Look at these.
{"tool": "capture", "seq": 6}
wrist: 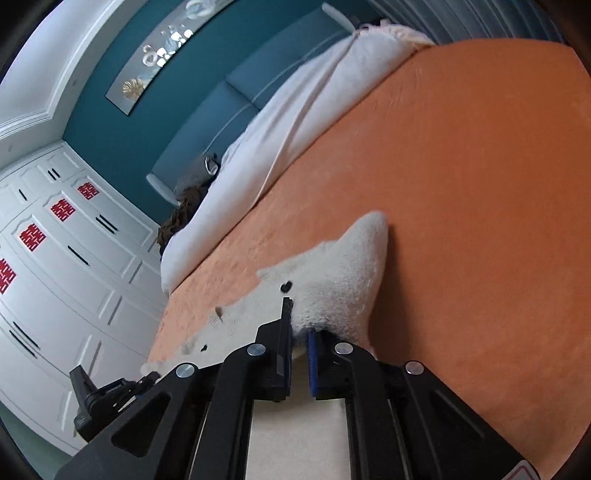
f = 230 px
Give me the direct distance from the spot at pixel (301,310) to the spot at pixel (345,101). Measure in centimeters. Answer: Approx. 76.0 cm
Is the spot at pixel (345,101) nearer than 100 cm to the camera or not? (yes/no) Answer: Yes
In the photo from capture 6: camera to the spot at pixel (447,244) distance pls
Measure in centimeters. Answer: Approx. 16.2 cm
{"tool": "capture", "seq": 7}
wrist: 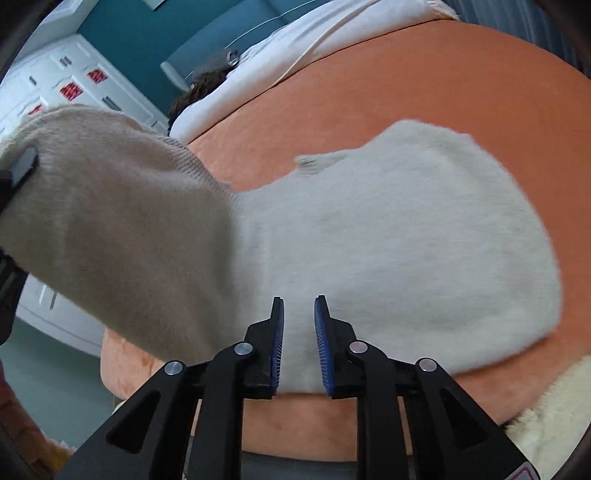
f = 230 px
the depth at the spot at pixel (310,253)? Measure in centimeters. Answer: Approx. 20.8 cm
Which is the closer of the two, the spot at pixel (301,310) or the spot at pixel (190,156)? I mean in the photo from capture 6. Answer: The spot at pixel (301,310)
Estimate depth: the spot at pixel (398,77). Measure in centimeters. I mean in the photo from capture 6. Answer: Approx. 54.6 cm
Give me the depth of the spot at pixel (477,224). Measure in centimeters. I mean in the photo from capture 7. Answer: Approx. 13.5 cm
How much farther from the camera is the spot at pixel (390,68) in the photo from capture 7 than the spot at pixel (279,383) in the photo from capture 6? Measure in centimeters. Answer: 29.5 cm
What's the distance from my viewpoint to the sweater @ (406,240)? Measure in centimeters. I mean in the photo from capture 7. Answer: Approx. 16.3 cm
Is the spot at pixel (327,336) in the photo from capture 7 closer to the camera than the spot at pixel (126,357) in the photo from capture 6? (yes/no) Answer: Yes
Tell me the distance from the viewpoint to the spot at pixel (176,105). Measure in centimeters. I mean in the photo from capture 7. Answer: Approx. 94.2 cm
